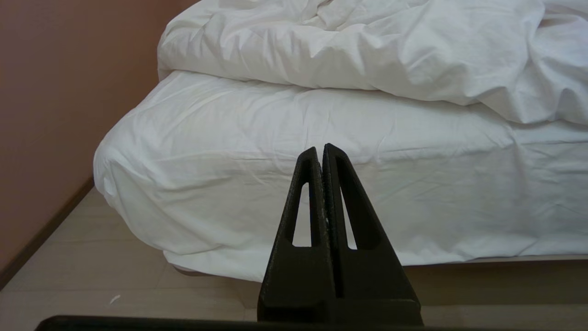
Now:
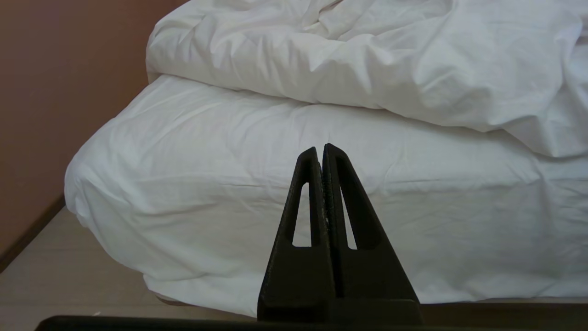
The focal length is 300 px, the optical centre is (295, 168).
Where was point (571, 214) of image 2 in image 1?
[542, 174]
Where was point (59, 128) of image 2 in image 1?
[74, 128]
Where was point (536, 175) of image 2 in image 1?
[510, 141]
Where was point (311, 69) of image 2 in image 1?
[312, 55]
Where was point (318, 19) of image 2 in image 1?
[316, 13]
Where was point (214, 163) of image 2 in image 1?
[228, 141]
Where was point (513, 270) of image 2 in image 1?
[497, 231]
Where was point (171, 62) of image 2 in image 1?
[183, 58]
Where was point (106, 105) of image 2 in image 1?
[116, 106]
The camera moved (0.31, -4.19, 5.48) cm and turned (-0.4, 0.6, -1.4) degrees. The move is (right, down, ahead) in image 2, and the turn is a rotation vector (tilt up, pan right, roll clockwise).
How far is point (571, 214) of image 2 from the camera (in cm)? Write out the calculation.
Same point in image 1: (542, 174)
Lens distortion: small
Corrected for the turn = (542, 174) rotated by (0.4, -0.6, 1.4) degrees = (537, 178)
Parallax in y = 178 − 214 = -36 px
Pixels from centre = 178 − 168 = 10 px
Depth = (focal length × move down − pixels from centre × move ahead) / parallax = (300 × (-4.19) − 10 × 5.48) / (-36) = (-1257 − 54.8) / (-36) = -1311.8 / (-36) = 36.4 cm
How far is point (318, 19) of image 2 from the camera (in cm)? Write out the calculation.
Same point in image 1: (316, 13)
Lens distortion: small
Corrected for the turn = (316, 13) rotated by (0.4, -0.6, 1.4) degrees = (317, 11)
Parallax in y = 11 − 19 = -8 px, too small to triangulate
Depth by eye ≈ 50.4 cm
